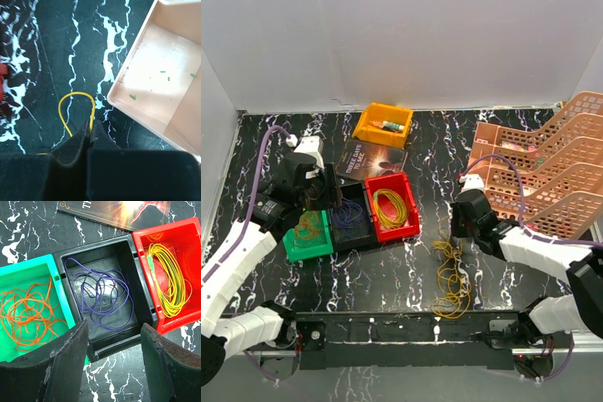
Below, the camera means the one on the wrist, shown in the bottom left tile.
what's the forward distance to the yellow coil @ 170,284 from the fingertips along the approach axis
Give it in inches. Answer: 7.1 inches
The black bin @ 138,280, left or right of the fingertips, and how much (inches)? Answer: Right 1.5 inches
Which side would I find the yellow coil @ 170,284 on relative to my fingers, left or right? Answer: Right
